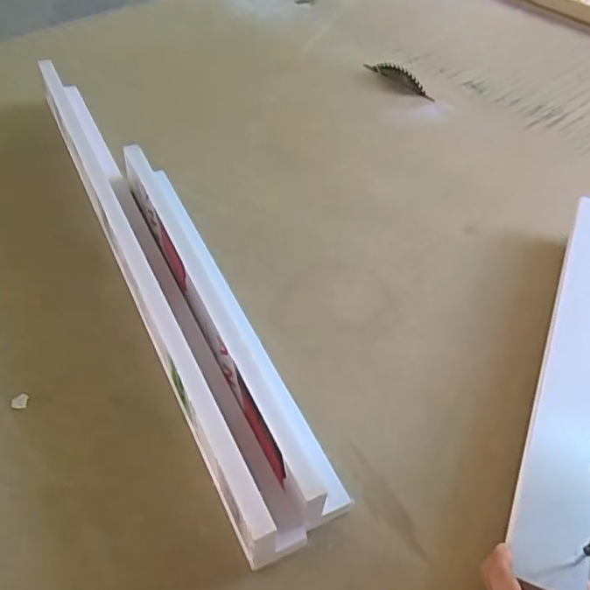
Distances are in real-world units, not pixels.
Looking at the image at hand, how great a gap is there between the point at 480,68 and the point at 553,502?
2.607 ft

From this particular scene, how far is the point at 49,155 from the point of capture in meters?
0.782

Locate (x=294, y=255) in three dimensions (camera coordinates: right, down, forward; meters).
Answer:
(-0.001, -0.047, 0.699)

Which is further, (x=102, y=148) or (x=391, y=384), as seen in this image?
(x=102, y=148)

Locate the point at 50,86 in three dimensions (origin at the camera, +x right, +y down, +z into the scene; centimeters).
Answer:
(-34.4, -29.4, 82.8)

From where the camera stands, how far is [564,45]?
1.076 metres

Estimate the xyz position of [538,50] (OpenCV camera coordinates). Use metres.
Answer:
(0.439, -0.440, 1.060)

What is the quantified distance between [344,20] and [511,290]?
713 mm

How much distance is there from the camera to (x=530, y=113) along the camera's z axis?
0.931m

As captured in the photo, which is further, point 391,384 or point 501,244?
point 501,244

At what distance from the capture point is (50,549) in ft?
1.513

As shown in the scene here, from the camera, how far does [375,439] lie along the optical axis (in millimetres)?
541

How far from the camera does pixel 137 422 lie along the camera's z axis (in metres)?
0.543

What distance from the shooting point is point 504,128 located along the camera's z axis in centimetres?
90.4

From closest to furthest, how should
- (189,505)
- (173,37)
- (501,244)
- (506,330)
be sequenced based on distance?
(189,505)
(506,330)
(501,244)
(173,37)

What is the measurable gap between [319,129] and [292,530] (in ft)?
2.008

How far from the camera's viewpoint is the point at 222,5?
1.128 m

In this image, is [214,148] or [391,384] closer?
[391,384]

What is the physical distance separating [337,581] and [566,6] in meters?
1.182

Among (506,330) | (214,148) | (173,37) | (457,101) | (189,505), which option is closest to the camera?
(189,505)

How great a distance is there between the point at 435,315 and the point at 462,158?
0.304 metres

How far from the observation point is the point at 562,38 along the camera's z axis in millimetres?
1093

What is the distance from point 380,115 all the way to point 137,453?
25.36 inches
